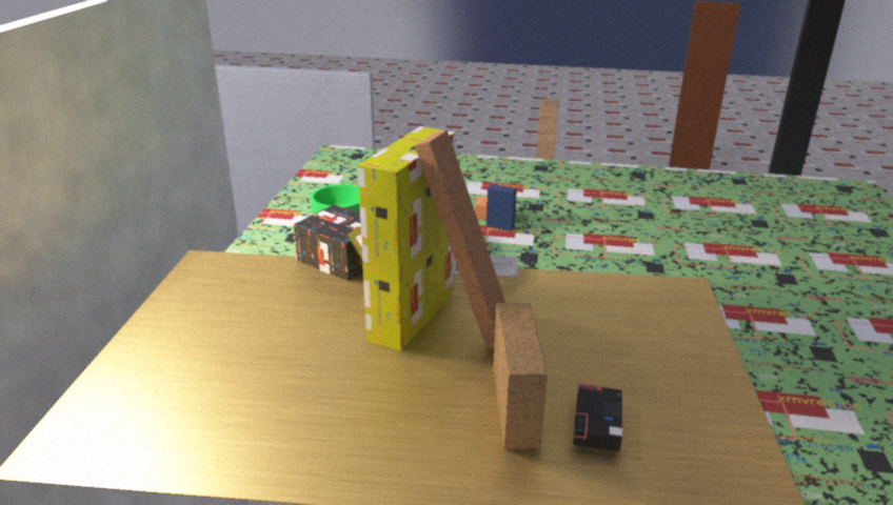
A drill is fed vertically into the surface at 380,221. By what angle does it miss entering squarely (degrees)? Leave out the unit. 90
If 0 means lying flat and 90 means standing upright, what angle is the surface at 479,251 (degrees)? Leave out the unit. 69
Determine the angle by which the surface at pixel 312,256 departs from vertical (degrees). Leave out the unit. 0
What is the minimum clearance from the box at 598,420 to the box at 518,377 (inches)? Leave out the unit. 1.1
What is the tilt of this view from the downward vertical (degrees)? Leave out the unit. 62
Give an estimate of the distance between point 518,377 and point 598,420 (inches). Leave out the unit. 3.9
